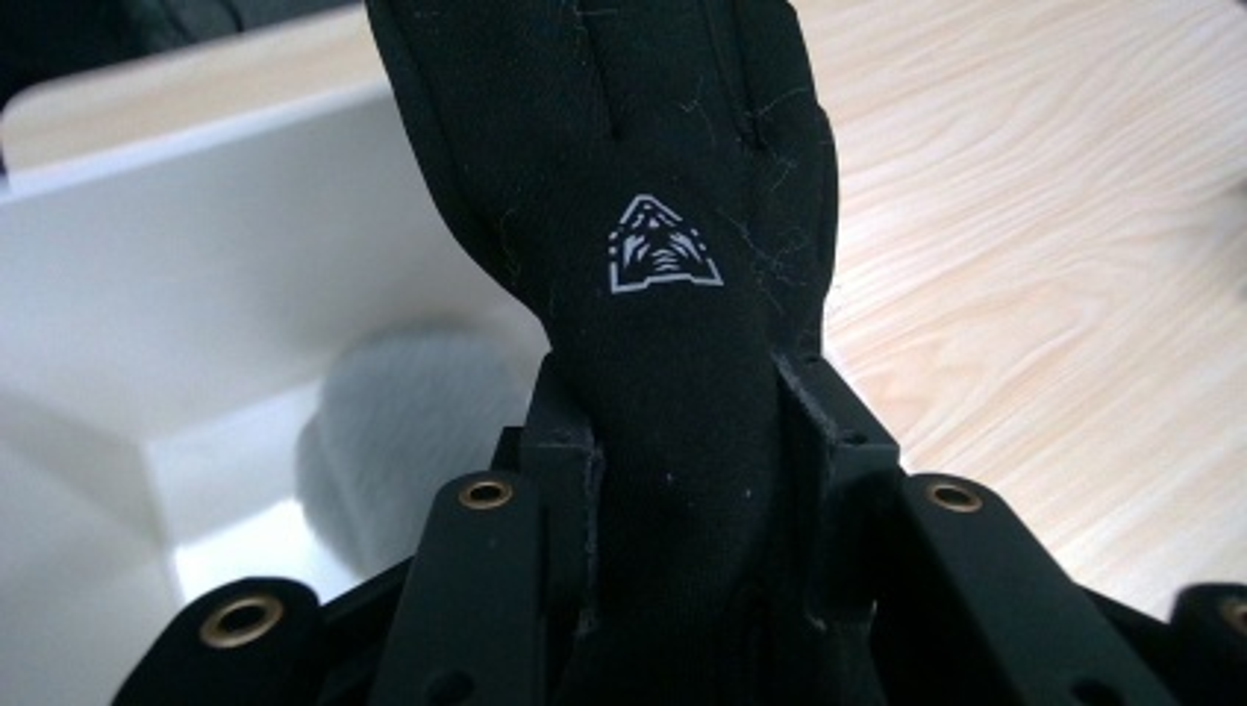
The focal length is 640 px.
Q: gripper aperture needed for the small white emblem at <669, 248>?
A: 0.013m
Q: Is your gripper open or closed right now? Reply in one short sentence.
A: My gripper is closed on a piece of fabric, which keeps the jaws apart.
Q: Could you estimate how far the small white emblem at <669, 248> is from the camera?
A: 0.089m
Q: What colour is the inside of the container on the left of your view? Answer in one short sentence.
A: The inside of the container is white.
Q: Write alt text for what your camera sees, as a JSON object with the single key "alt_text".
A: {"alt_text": "A robot gripper holds a black glove with a pale emblem above a pale wood-grain surface and a white container with a blurry grey object inside."}
